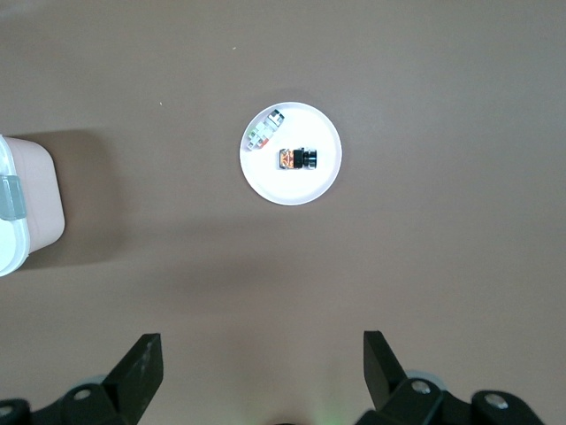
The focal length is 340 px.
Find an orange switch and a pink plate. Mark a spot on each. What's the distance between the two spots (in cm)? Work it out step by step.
Orange switch: at (297, 159), depth ≈ 61.7 cm
Pink plate: at (291, 190), depth ≈ 64.4 cm
Difference in the image plane ≈ 5.5 cm
Depth difference = 64.4 - 61.7 = 2.7 cm
Total distance = √(difference in the image plane² + depth difference²) = √(5.5² + 2.7²) = 6.1 cm
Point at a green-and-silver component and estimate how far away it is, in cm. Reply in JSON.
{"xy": [264, 130], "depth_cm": 59.8}
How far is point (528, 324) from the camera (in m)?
0.676
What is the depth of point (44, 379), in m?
0.711
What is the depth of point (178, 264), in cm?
67.1
